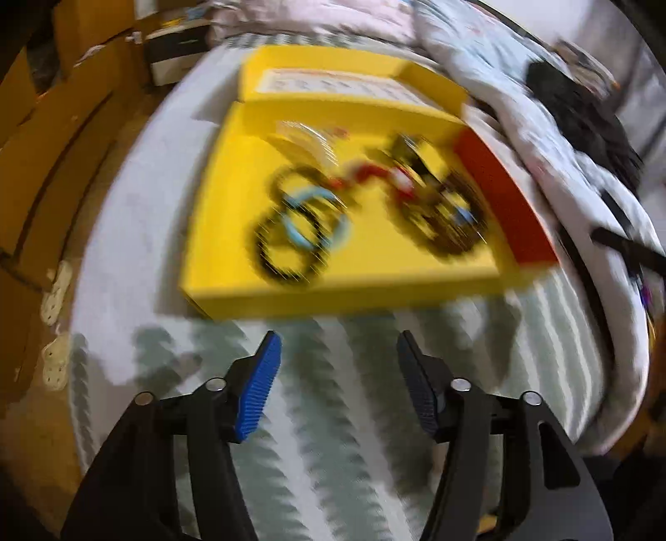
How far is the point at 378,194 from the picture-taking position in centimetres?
26.1

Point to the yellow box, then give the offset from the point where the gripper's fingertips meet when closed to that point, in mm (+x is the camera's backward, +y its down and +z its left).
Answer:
(341, 287), offset (-25, -25, -5)

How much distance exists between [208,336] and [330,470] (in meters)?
0.14

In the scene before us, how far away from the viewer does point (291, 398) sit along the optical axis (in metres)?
0.18

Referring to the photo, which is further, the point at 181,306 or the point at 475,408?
the point at 181,306

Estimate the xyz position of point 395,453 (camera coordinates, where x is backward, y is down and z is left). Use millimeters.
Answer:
(-167, 148, -49)

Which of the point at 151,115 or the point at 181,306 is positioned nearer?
the point at 181,306

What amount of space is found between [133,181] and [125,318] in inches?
7.27

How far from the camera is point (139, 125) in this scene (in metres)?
0.86

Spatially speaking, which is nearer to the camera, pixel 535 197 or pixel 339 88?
pixel 339 88

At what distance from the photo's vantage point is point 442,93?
335mm

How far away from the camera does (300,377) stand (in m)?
0.19

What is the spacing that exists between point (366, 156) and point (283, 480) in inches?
13.54

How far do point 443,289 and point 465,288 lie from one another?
2.5 centimetres

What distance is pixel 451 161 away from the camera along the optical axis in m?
0.33

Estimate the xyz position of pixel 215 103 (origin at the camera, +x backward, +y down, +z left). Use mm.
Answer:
(-310, -264, 187)

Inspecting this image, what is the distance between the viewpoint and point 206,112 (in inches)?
11.72

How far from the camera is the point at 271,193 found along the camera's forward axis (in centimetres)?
24.7

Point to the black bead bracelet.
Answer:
[287, 254]
